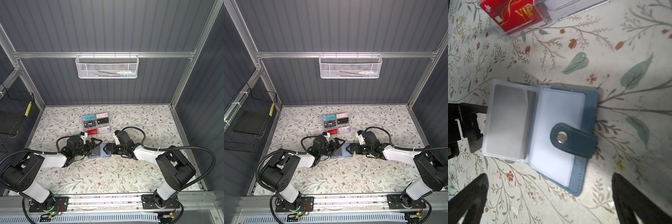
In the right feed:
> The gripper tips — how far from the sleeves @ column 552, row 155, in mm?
49 millimeters
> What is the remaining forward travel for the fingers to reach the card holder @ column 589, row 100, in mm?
56 millimeters
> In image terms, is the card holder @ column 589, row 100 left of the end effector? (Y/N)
N
